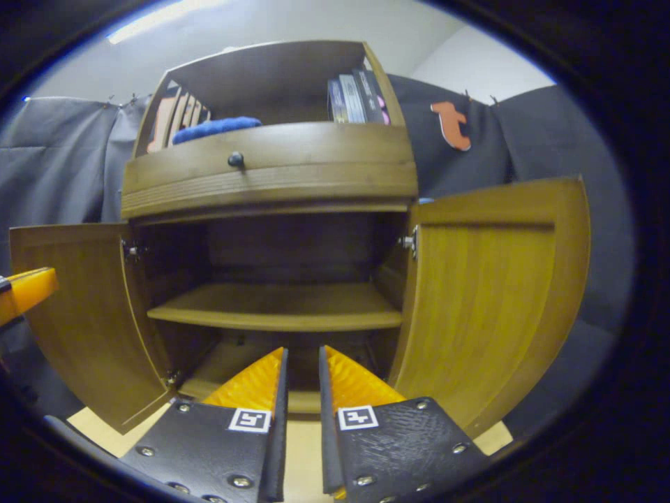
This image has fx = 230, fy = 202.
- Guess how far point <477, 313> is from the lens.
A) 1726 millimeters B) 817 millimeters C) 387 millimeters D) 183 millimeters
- D
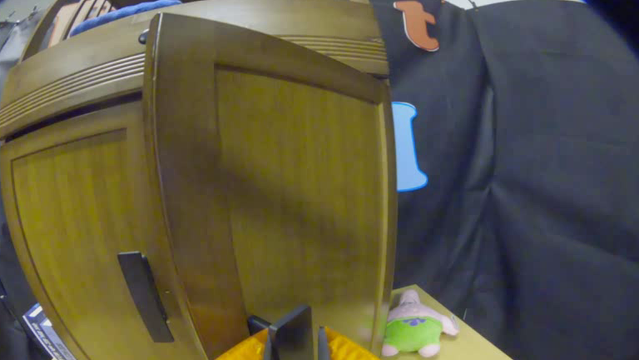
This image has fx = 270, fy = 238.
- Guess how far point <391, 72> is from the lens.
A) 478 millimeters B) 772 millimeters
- B
